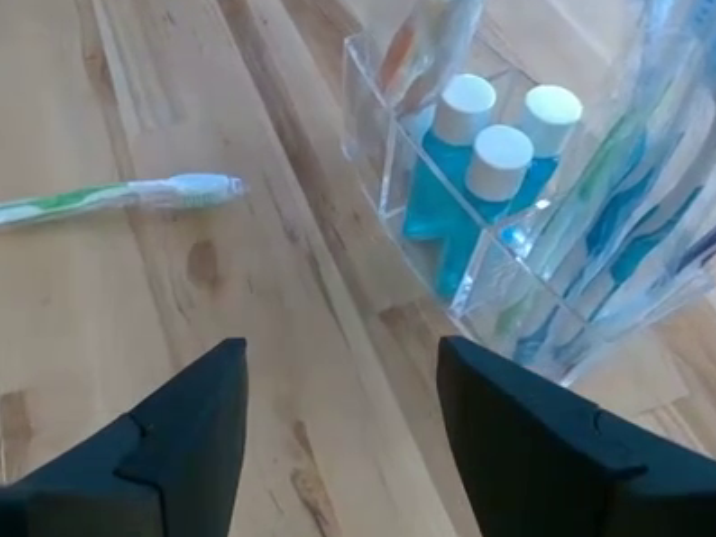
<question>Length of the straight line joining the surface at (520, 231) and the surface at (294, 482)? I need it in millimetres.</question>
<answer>141 mm</answer>
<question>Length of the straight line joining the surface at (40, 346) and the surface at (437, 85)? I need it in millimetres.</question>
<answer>221 mm</answer>
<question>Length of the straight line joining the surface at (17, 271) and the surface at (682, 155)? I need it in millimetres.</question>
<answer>299 mm</answer>
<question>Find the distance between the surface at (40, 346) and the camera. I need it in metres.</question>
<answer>0.272 m</answer>
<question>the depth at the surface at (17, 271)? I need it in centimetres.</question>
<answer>29.3 cm</answer>
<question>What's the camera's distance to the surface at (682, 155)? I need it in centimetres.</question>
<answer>16.7 cm</answer>
